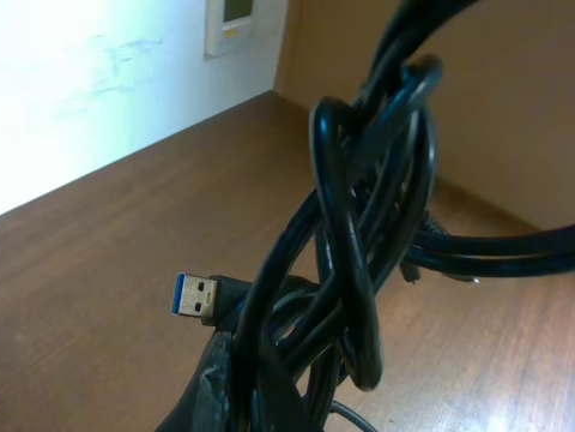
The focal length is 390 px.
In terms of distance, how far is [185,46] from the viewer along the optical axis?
648 millimetres

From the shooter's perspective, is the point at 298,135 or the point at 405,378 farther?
the point at 298,135

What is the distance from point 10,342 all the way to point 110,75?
38.7 centimetres

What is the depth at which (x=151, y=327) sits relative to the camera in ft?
1.49

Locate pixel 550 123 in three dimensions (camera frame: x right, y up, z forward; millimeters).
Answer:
(414, 147, 653)

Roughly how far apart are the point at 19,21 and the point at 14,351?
1.233 ft

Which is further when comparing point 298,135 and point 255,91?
point 255,91

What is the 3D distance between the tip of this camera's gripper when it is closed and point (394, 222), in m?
0.05

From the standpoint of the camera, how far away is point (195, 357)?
0.44m

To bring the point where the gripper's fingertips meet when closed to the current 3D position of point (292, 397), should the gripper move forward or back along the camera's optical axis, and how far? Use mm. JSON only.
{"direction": "back", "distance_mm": 30}

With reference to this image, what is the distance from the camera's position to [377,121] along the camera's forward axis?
0.297 ft

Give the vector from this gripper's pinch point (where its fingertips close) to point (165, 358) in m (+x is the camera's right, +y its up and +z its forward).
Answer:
(-0.129, -0.128, 0.337)

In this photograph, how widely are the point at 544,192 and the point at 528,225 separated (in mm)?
67

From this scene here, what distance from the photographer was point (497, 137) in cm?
70.7

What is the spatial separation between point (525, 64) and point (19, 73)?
727 mm

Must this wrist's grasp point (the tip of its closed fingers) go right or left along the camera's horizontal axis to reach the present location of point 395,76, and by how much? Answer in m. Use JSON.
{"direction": "right", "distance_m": 0.034}

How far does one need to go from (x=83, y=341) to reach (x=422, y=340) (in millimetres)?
418

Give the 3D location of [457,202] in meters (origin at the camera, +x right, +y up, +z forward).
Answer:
(0.310, 0.026, 0.748)

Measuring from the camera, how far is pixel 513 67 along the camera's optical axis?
650 millimetres

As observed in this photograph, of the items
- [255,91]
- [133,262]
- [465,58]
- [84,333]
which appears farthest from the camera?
[255,91]

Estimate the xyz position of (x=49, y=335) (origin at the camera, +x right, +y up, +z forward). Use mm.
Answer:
(-273, -137, 420)

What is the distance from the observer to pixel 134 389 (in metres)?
0.40

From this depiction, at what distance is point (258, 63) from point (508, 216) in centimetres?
58.3

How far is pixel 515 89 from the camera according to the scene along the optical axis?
66.1 cm

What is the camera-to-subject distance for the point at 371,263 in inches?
3.90

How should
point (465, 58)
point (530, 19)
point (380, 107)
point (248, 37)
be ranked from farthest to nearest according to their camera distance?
point (248, 37) > point (465, 58) > point (530, 19) > point (380, 107)
